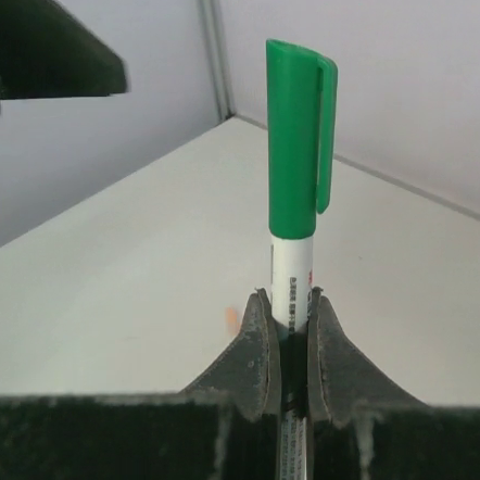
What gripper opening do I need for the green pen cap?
approximately 1.4 cm
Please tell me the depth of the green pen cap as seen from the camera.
approximately 9.1 cm
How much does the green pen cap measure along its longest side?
approximately 4.0 cm
